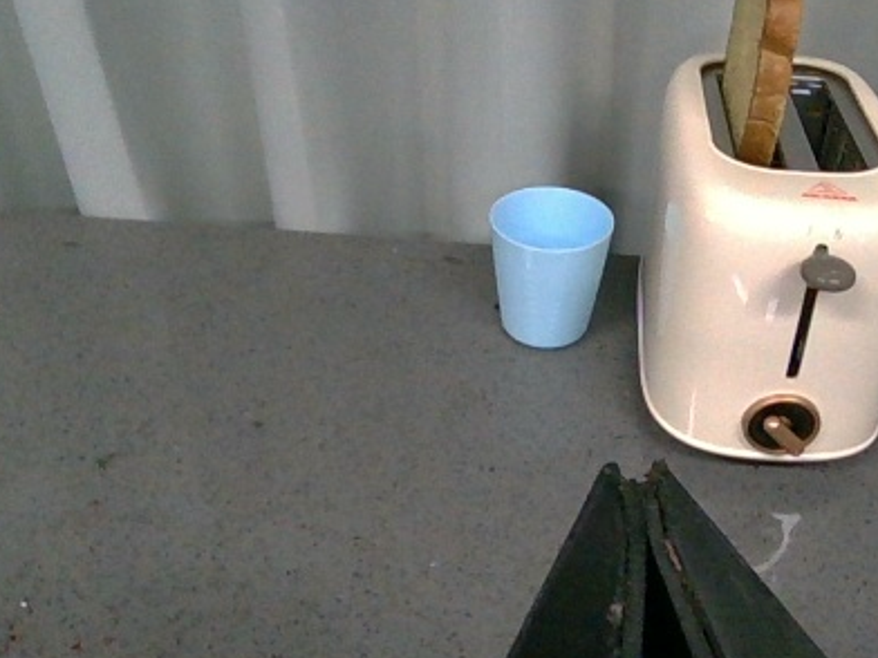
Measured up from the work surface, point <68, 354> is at 0.0 centimeters.
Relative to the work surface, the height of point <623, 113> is 10.7 centimeters.
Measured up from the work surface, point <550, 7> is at 18.6 centimeters.
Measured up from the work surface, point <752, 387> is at 6.7 centimeters.
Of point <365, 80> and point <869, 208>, point <365, 80> is lower.
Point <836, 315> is 11.6 centimeters above the work surface.
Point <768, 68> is 20.4 centimeters above the work surface.
